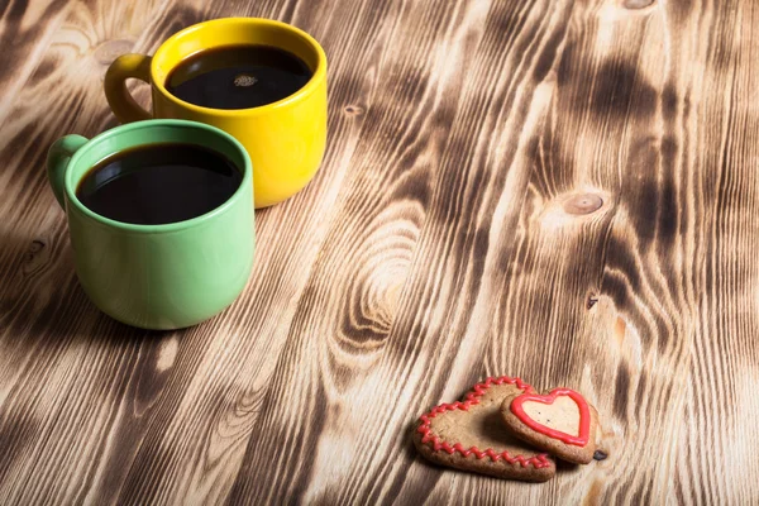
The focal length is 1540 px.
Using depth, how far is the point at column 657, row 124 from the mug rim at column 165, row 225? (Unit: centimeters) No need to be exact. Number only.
33
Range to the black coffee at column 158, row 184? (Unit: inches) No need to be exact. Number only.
28
